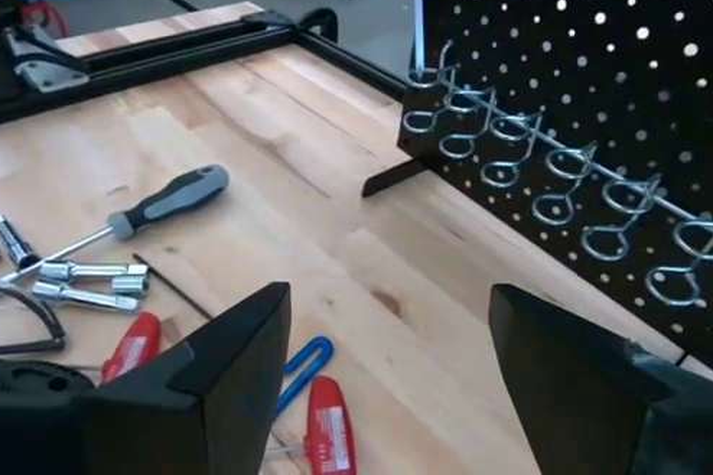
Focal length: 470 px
Viewed in portrait after an anticlockwise quarter-turn, does the grey-handled screwdriver located at [197, 186] lie toward the top or bottom?
(A) bottom
(B) top
-> A
If the camera image were accidentally flipped horizontally twice, which side of the gripper would the grey-handled screwdriver located at [197, 186] be on, left or right?
(A) right
(B) left
-> B
